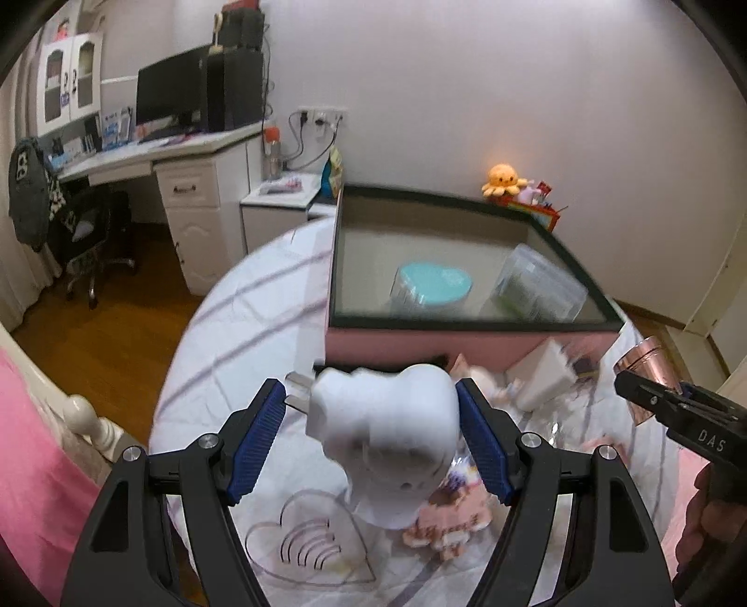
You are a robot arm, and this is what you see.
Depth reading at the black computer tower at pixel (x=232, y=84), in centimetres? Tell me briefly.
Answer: The depth is 78.3 cm.
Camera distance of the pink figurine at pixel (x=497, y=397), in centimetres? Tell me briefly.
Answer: 15.7 cm or so.
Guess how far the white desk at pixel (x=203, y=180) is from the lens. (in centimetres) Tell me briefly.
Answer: It's about 84.4 cm away.
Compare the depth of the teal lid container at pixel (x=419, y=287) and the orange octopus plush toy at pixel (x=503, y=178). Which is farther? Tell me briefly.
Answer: It's the orange octopus plush toy.
